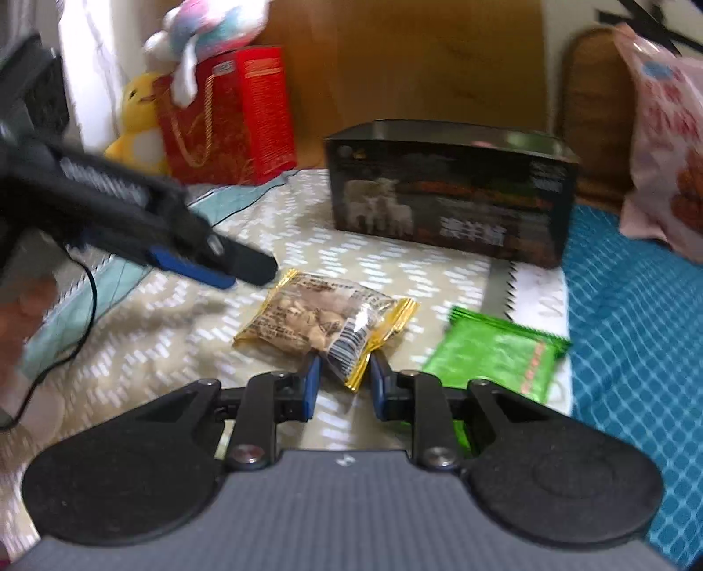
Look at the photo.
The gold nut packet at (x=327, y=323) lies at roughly 132 millimetres from the camera.
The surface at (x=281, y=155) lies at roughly 444 millimetres from the camera.
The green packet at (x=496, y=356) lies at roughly 123 millimetres from the camera.
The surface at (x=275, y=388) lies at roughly 88 millimetres from the camera.
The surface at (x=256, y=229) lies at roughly 288 millimetres from the camera.
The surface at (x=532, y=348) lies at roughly 121 millimetres from the camera.
